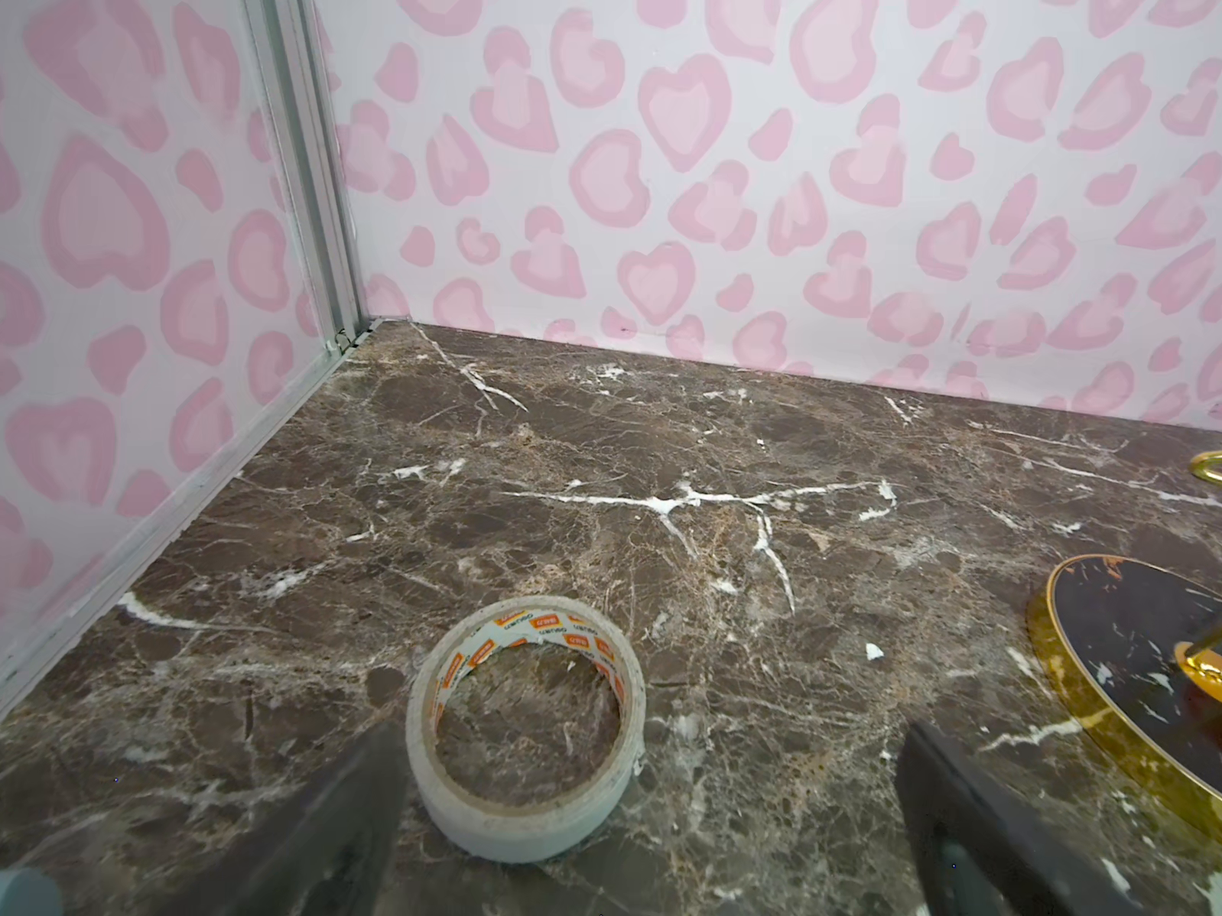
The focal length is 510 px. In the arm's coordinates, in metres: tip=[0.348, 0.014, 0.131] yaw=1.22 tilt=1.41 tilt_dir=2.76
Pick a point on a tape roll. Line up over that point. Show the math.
Tape roll: at (499, 833)
Where the gripper would land: below the picture
Error right in the picture: about -0.032 m
Error up in the picture: about 0.024 m
Picture right, in the arm's axes = (cos(yaw), sin(yaw)) = (cos(1.22), sin(1.22)) = (0.344, 0.939)
Picture up, in the arm's axes = (-sin(yaw), cos(yaw)) = (-0.939, 0.344)
Move = error right * picture right + error up * picture up = -0.032 * (0.344, 0.939) + 0.024 * (-0.939, 0.344) = (-0.034, -0.022) m
Goal = tip + move = (0.348, 0.014) + (-0.034, -0.022) = (0.314, -0.008) m
Distance to move = sqrt((-0.034)^2 + (-0.022)^2) = 0.040 m
Lined up to begin with (within 0.02 m)? 0.040 >= 0.02, so no
